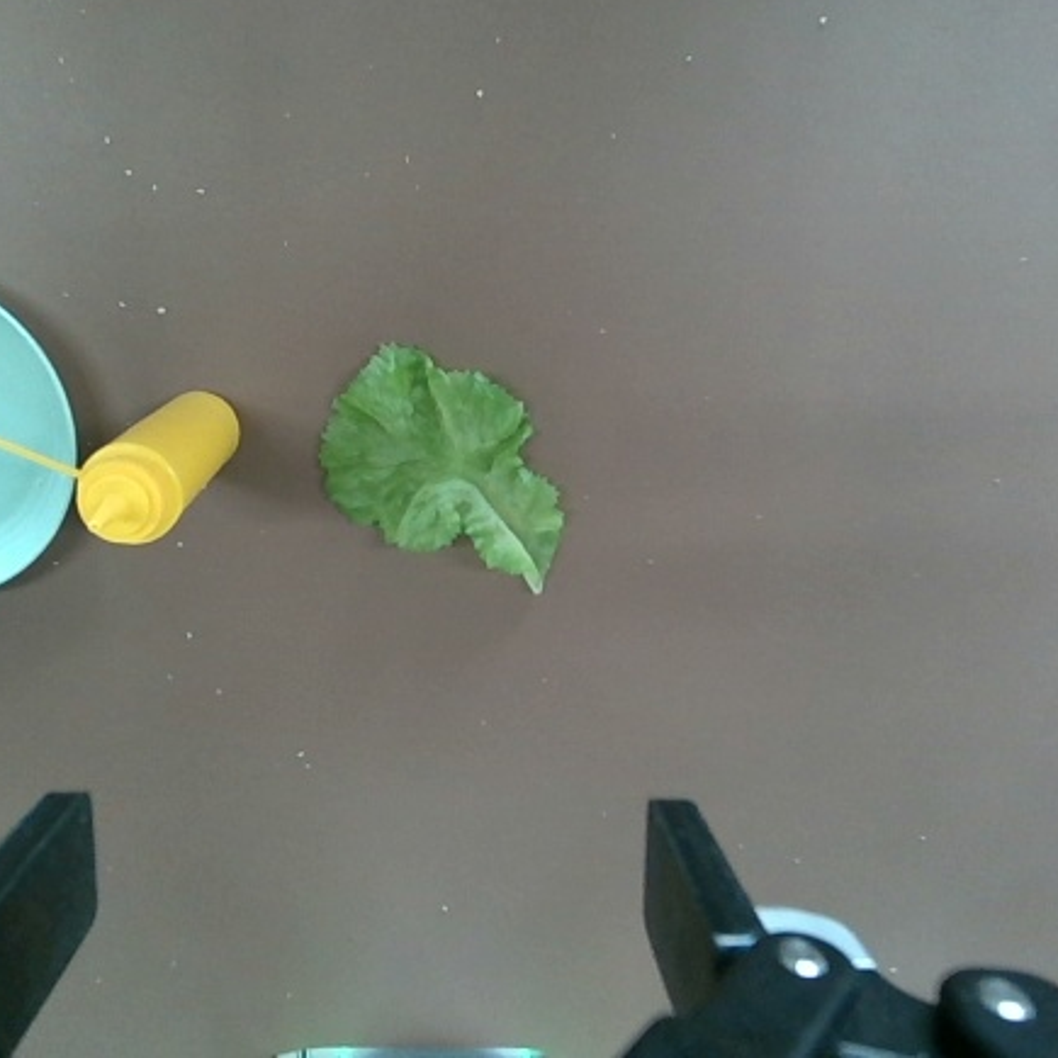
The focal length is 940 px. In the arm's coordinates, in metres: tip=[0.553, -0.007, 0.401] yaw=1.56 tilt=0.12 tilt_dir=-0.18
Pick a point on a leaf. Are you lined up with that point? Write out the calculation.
Leaf: at (421, 439)
Spot straight below the gripper: (429, 424)
Error right in the image ≈ -0.004 m
Error up in the image ≈ -0.008 m
Image right, in the arm's axes = (cos(yaw), sin(yaw)) = (cos(1.56), sin(1.56)) = (0.011, 1.000)
Image up, in the arm's axes = (-sin(yaw), cos(yaw)) = (-1.000, 0.011)
Move = error right * image right + error up * image up = -0.004 * (0.011, 1.000) + (-0.008) * (-1.000, 0.011) = (0.008, -0.004) m
New position = tip + move = (0.553, -0.007) + (0.008, -0.004) = (0.561, -0.011) m
Distance to move = sqrt(0.008^2 + (-0.004)^2) = 0.009 m
Lined up (within 0.02 m)? 0.009 < 0.02, so yes
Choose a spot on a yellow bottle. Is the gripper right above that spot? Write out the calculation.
Yellow bottle: at (139, 480)
Spot straight below the gripper: (429, 424)
Error right in the image ≈ -0.123 m
Error up in the image ≈ 0.003 m
Image right, in the arm's axes = (cos(yaw), sin(yaw)) = (cos(1.56), sin(1.56)) = (0.011, 1.000)
Image up, in the arm's axes = (-sin(yaw), cos(yaw)) = (-1.000, 0.011)
Move = error right * image right + error up * image up = -0.123 * (0.011, 1.000) + 0.003 * (-1.000, 0.011) = (-0.004, -0.123) m
New position = tip + move = (0.553, -0.007) + (-0.004, -0.123) = (0.549, -0.130) m
Distance to move = sqrt((-0.004)^2 + (-0.123)^2) = 0.123 m
Lined up (within 0.02 m)? 0.123 >= 0.02, so no
